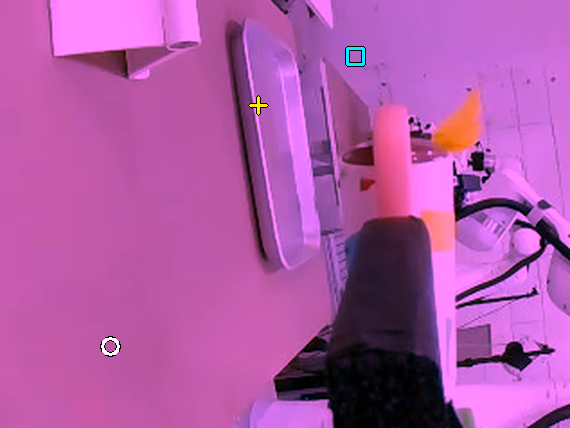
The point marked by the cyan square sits 176.2 inches from the camera.
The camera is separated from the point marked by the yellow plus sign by 37.7 inches.
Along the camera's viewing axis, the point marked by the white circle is 18.8 inches out.
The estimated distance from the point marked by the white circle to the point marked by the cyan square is 166.2 inches.
